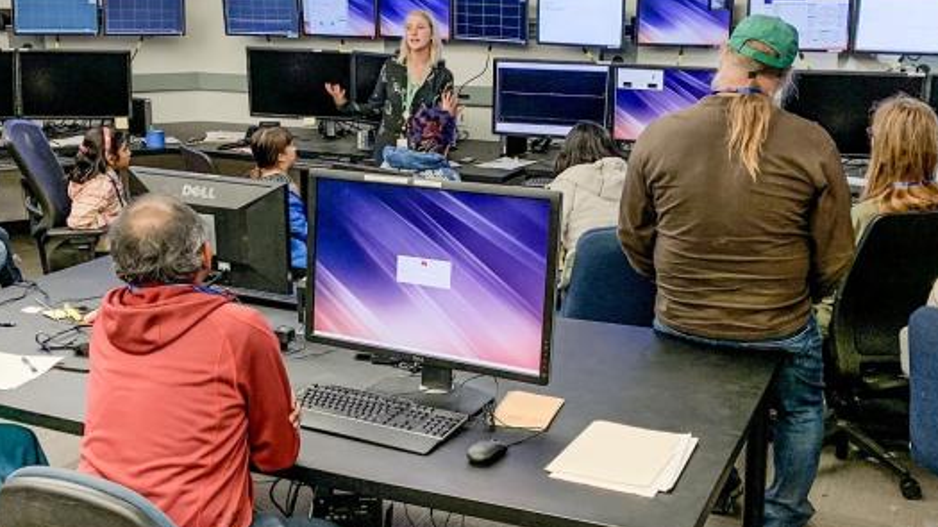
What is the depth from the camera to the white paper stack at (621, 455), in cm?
189.0
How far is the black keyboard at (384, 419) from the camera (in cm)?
206.2
